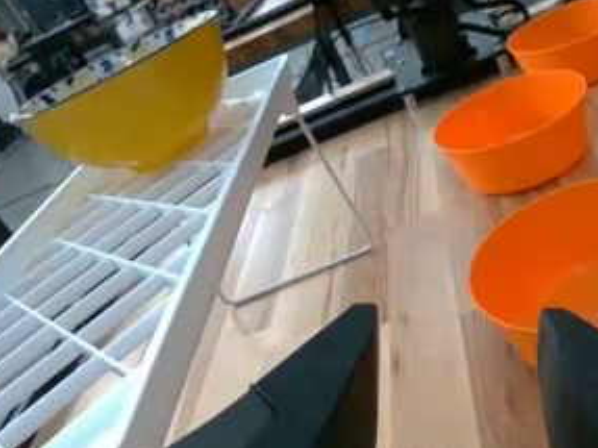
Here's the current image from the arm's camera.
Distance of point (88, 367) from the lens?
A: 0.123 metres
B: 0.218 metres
B
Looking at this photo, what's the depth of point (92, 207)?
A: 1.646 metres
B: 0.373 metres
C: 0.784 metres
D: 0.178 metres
B
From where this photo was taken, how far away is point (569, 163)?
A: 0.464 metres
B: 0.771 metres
A
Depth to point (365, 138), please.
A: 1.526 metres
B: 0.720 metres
B
